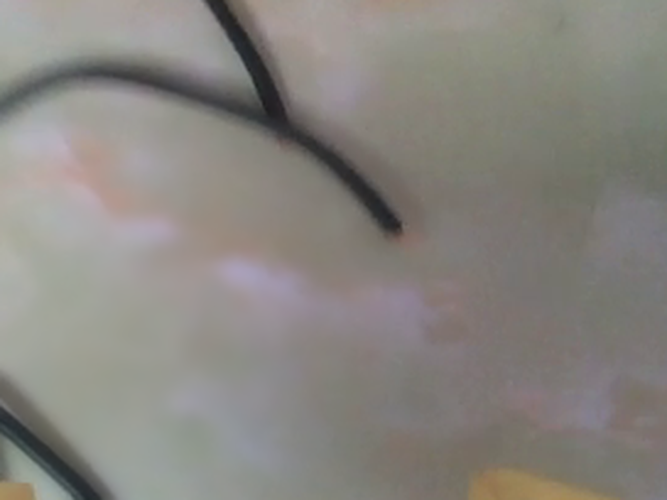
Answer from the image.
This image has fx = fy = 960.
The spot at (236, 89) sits 16.3 cm from the camera.
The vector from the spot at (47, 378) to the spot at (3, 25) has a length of 6.6 cm.
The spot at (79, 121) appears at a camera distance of 16.7 cm.
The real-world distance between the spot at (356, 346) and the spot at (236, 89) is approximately 4.8 cm.
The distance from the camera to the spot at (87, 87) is 16.7 cm.
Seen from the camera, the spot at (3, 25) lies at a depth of 17.2 cm.
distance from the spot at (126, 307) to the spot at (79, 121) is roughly 3.5 cm
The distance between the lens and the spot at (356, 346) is 15.4 cm.
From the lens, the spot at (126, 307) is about 16.0 cm away.
